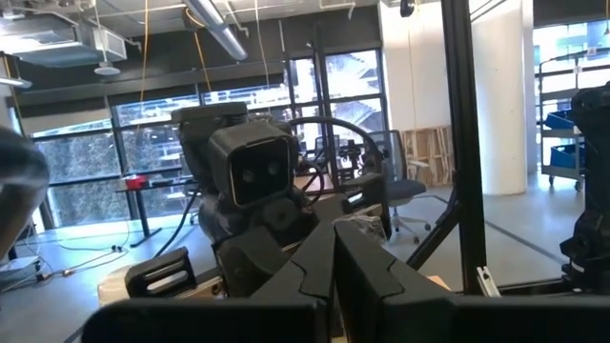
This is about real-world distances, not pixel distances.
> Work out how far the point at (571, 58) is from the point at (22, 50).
~7.10 meters
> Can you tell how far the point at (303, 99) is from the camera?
~4.56 meters
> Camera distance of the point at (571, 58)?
~4.21 meters
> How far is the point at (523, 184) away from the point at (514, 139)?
~0.60 meters
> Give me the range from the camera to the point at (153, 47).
~4.39 meters
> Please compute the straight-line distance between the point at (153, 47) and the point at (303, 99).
~2.27 meters
